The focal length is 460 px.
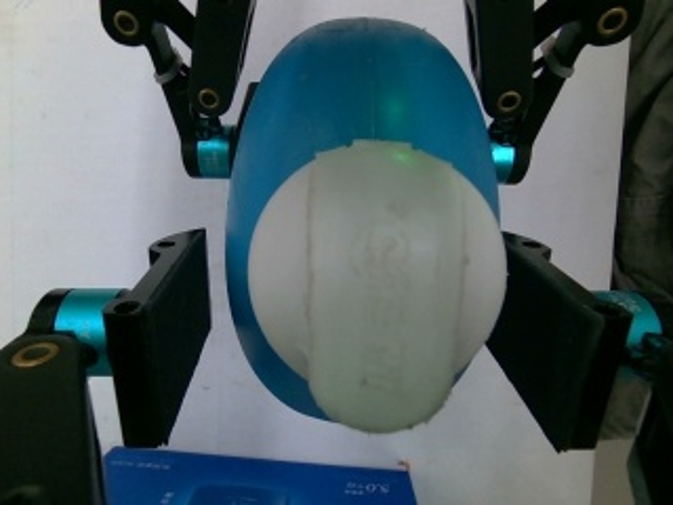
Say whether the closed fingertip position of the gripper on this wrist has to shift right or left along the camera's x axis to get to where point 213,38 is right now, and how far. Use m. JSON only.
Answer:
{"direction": "left", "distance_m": 0.029}

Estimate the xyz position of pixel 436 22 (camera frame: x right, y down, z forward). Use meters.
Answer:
(0.075, -0.174, 0.349)

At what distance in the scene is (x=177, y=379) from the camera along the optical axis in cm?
8.4

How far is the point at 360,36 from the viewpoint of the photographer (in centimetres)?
8.2

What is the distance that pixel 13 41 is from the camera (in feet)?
1.150

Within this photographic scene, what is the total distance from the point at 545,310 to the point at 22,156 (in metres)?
0.411

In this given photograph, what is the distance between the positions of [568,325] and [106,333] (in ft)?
0.249

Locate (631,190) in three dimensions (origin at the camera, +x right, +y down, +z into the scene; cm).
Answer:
(24.4, -5.1, 39.5)

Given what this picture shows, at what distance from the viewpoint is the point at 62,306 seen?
76 millimetres

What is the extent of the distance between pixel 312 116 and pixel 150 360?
0.158ft

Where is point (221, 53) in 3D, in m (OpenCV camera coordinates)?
(-0.026, -0.045, 0.102)

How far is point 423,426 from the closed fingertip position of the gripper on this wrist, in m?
0.292

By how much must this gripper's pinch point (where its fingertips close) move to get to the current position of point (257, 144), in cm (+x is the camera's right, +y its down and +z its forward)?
(-1.5, -2.6, -3.5)

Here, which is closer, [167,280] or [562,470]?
[167,280]

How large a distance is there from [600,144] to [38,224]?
0.446 meters

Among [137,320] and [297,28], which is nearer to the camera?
[137,320]

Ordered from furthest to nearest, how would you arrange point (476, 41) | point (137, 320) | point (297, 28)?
point (297, 28)
point (476, 41)
point (137, 320)

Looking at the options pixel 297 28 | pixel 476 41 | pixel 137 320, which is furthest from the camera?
pixel 297 28

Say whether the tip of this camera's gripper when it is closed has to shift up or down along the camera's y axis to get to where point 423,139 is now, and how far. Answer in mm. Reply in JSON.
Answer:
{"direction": "up", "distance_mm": 26}

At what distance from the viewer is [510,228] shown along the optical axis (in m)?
0.358

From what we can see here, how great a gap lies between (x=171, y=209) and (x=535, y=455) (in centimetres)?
34.7

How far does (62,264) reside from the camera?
1.181 ft

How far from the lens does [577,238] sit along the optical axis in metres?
0.358

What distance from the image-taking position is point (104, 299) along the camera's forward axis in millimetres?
78

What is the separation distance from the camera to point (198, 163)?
0.125m

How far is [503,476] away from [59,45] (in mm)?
495

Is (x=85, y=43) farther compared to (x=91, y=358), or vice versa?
(x=85, y=43)
